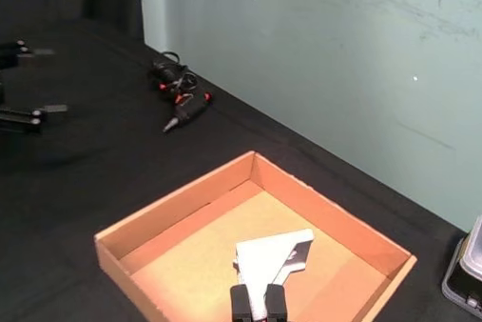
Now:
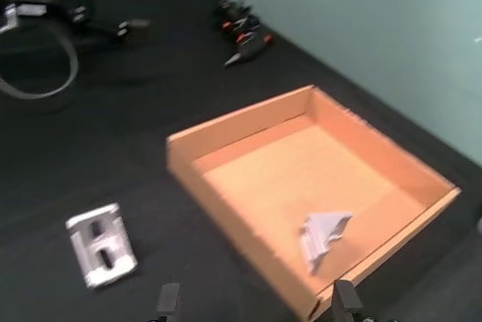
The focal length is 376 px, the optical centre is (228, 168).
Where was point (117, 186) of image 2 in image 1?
[34, 301]
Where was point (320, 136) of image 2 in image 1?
[269, 203]
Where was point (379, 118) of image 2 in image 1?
[329, 174]
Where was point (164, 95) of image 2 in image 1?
[96, 175]
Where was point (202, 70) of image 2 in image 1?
[139, 139]
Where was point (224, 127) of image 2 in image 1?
[160, 211]
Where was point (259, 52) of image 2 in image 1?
[199, 112]
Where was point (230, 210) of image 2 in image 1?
out of view
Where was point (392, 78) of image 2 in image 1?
[339, 119]
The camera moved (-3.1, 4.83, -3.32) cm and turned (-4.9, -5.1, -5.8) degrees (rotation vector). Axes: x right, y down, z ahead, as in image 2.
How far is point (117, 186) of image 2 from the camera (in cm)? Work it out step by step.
In image 1: (34, 301)
Lens distortion: small
Without the rotation = (34, 301) rotated by (4.9, 5.1, 5.8) degrees = (69, 244)
Shift in y = 244 - 186 = 58 px
Pixels from centre = 244 - 168 = 76 px
Depth = (focal length * move down - pixels from centre * move ahead) / shift = (376 * 4.83 - 76 * (-3.32)) / 58 = (1816.08 - (-252.32)) / 58 = 2068.4 / 58 = 35.7 cm
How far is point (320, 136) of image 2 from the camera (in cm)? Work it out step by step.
In image 1: (269, 203)
Lens distortion: small
Without the rotation = (269, 203) rotated by (4.9, 5.1, 5.8) degrees = (301, 177)
Shift in y = 177 - 136 = 41 px
Pixels from centre = 177 - 168 = 9 px
Depth = (focal length * move down - pixels from centre * move ahead) / shift = (376 * 4.83 - 9 * (-3.32)) / 41 = (1816.08 - (-29.88)) / 41 = 1845.96 / 41 = 45.0 cm
